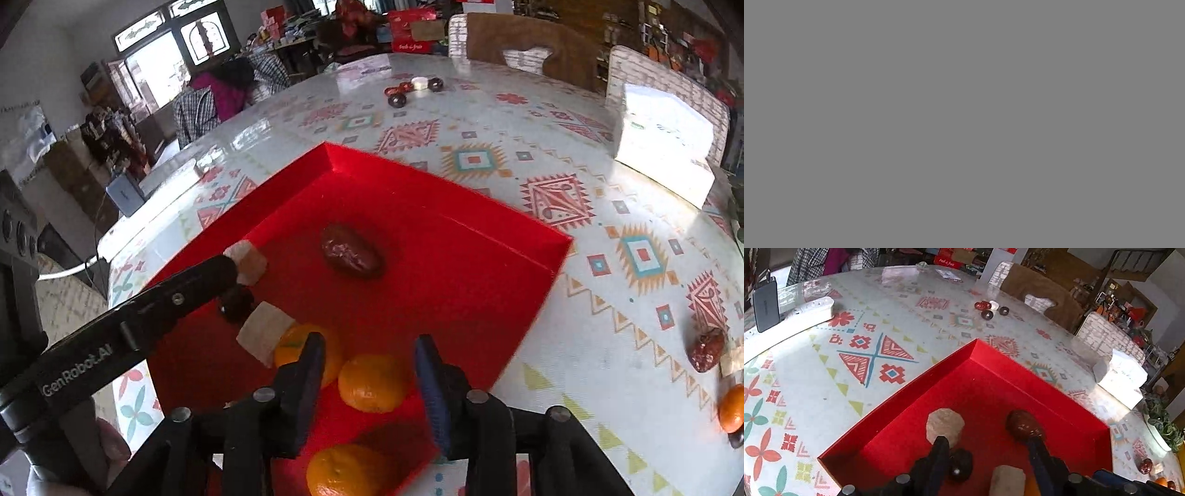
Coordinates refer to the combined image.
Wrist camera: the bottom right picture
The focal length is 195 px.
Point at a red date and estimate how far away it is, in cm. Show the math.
Pixel: (1025, 425)
Edge pixels: (1013, 437), (1035, 419)
Apparent size = √((1035 - 1013)² + (437 - 419)²) = 28 px
True size ≈ 3.0 cm
Depth = focal length · true size / apparent size = 195 · 3.0 / 28 = 20.9 cm
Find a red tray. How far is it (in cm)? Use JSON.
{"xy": [896, 398], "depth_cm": 14.6}
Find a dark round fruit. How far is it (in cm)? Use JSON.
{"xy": [960, 464], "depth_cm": 13.6}
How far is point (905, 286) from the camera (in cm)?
40.0
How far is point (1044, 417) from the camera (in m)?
0.25
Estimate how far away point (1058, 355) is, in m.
0.44
